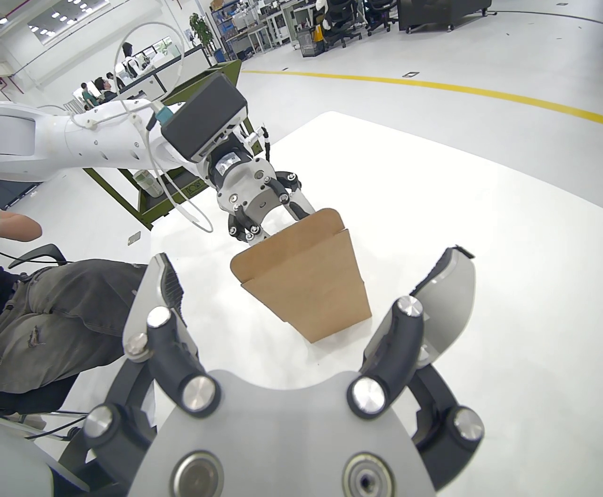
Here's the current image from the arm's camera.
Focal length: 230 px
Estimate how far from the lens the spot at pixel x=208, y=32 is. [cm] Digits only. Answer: 437.1
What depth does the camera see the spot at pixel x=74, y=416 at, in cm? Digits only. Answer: 68.3
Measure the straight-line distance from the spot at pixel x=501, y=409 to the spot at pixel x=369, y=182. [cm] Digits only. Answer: 33.5
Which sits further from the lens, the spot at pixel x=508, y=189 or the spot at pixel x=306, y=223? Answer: spot at pixel x=508, y=189
